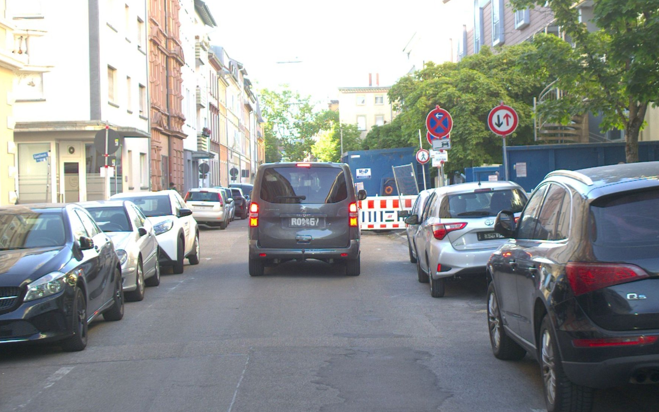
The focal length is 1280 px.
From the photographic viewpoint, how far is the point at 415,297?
17.6 meters

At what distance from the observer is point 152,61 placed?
5258 centimetres

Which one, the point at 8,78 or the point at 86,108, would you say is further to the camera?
the point at 86,108

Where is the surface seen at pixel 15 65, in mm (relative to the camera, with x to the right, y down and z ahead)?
(-6728, -2976, 27394)

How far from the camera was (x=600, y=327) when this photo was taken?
7839 mm

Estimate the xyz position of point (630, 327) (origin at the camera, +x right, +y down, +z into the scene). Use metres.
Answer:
(1.83, 0.74, 7.80)

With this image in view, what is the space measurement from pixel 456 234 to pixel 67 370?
23.2 feet

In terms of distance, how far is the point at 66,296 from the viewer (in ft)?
39.6

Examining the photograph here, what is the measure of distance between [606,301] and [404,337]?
209 inches

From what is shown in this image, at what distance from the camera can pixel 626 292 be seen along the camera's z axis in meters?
7.84

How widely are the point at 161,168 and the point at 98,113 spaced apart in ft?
40.0

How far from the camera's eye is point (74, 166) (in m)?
43.1

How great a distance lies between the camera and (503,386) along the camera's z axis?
10015 millimetres

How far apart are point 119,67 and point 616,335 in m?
37.5

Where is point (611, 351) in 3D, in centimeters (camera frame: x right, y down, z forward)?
(171, 88, 777)

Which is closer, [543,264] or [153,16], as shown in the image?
[543,264]

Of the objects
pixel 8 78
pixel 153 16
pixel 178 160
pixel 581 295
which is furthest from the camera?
pixel 178 160

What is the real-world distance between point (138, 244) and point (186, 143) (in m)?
45.0

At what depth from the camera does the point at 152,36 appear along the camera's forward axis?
53689mm

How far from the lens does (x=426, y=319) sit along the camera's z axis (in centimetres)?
1473

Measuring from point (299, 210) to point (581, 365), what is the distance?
41.7 ft

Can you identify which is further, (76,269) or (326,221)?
(326,221)

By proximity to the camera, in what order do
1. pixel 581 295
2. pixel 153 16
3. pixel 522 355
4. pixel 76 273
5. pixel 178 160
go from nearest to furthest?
pixel 581 295
pixel 522 355
pixel 76 273
pixel 153 16
pixel 178 160
